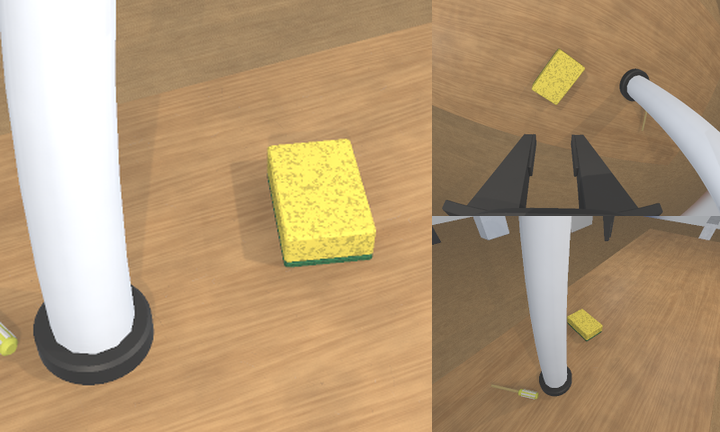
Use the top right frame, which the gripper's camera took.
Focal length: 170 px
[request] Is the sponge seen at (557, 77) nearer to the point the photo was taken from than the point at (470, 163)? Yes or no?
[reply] Yes.
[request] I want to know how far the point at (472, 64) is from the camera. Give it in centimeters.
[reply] 34.1 centimeters.
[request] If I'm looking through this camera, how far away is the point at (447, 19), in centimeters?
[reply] 27.4 centimeters.
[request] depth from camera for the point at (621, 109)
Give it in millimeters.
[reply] 480 millimeters.
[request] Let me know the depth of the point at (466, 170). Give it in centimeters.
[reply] 125.8 centimeters.
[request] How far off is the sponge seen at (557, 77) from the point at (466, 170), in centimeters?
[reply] 148.6 centimeters.
